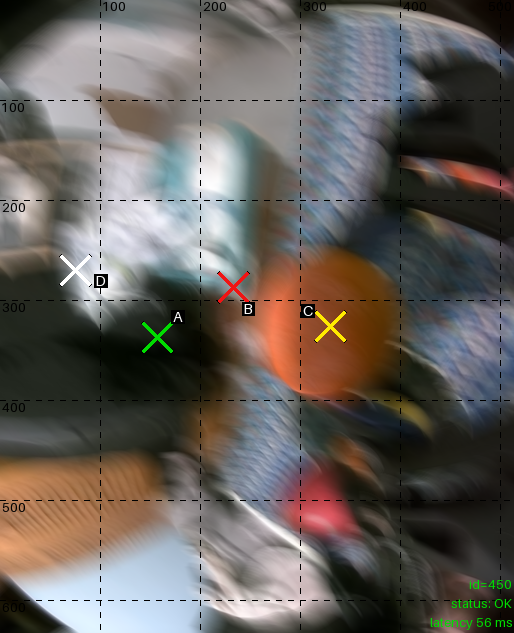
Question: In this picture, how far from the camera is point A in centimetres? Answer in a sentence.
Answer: The range from the camera to point A is 58.3 centimetres.

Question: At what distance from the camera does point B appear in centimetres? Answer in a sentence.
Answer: The depth at point B is 47.2 centimetres.

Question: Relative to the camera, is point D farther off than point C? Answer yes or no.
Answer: yes

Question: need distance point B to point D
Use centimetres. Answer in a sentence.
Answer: Between point B and point D, the distance is 32.1 centimetres.

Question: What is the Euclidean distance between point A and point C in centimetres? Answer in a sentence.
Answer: The direct distance between point A and point C works out to 57.2 centimetres.

